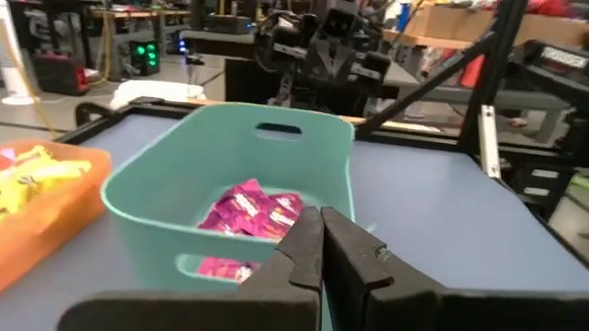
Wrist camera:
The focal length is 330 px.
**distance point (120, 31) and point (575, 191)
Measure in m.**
5.44 meters

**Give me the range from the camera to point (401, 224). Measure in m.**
0.44 meters

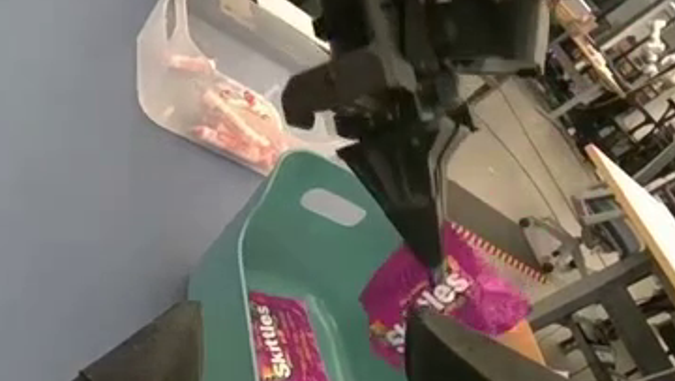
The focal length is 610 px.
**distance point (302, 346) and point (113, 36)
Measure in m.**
0.31 meters

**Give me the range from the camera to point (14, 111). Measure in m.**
0.38 meters

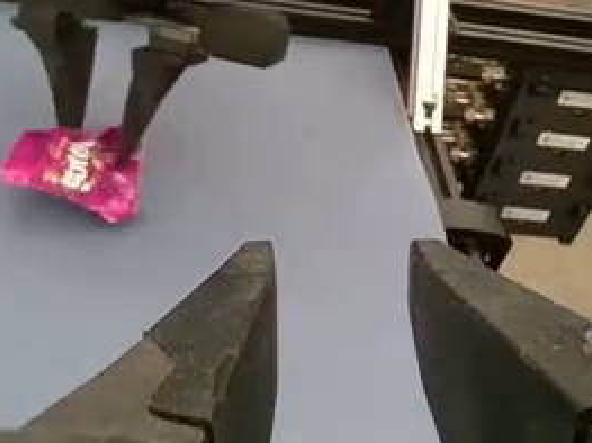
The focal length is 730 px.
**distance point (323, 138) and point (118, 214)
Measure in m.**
0.15 meters

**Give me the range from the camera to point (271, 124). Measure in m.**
0.47 meters

